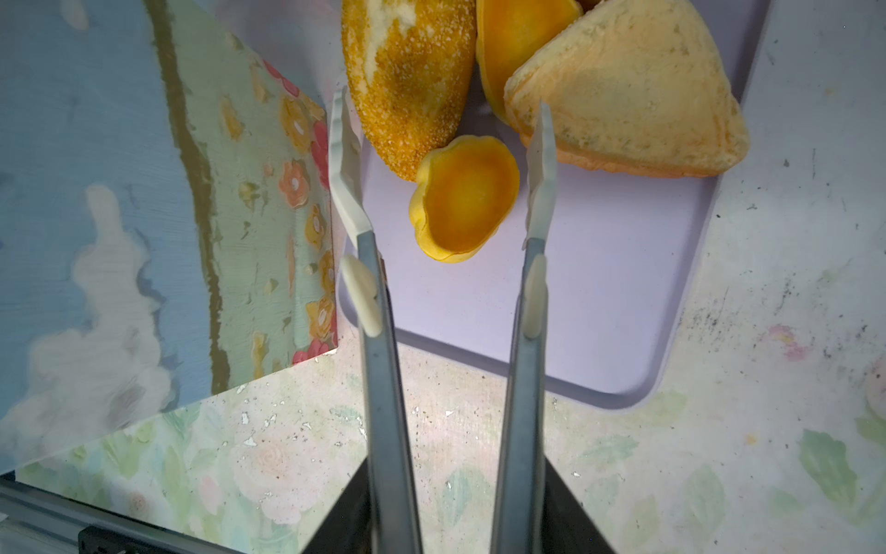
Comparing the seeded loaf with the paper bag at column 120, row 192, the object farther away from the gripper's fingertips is the seeded loaf.
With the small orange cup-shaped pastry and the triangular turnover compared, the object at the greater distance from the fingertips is the triangular turnover.
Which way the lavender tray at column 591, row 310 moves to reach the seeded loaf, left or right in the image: left.
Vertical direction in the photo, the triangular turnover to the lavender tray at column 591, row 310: down.
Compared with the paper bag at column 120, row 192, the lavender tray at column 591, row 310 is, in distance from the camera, farther.
